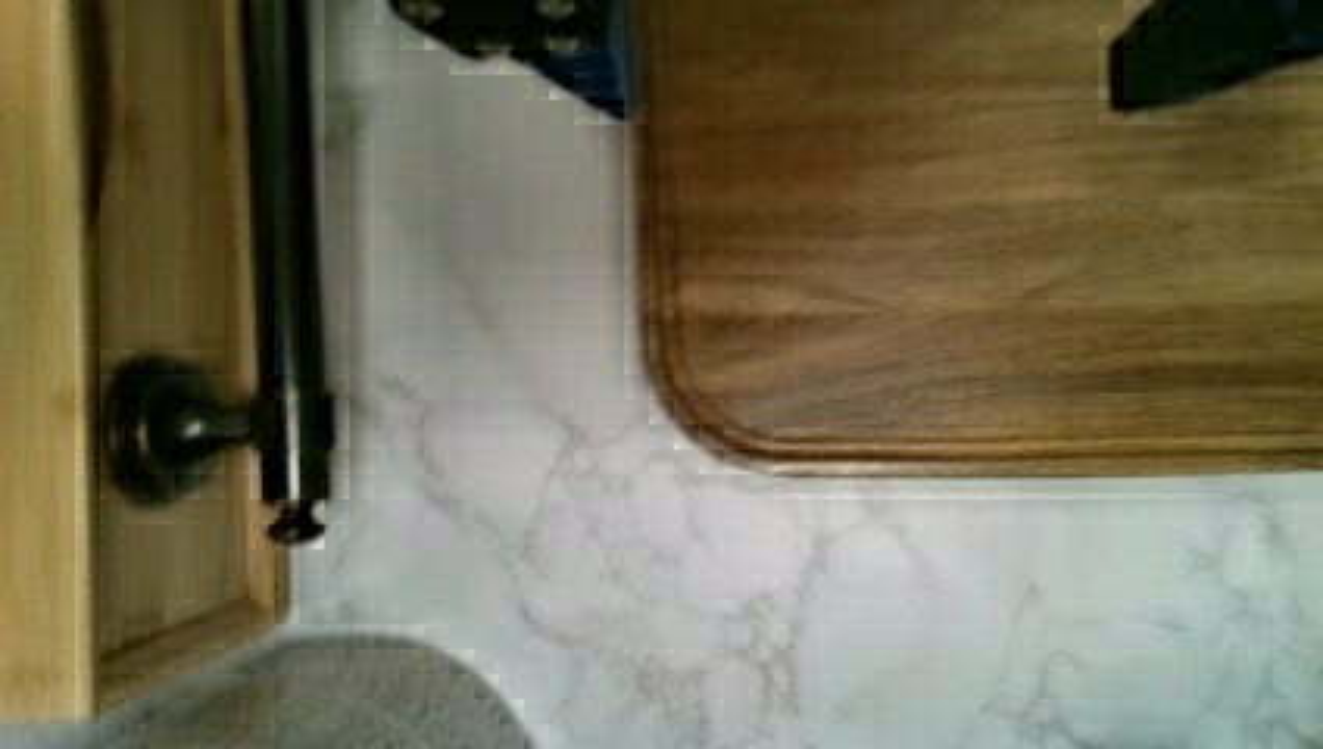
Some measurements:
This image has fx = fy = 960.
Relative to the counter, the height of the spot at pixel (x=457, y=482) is 0.0cm.
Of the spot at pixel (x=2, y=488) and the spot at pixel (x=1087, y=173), the spot at pixel (x=2, y=488) is higher.
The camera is 39.4cm above the counter.
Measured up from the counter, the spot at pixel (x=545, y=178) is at 0.0cm.
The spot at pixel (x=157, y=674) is 9.7cm above the counter.
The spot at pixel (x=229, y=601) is 3.9cm above the counter.
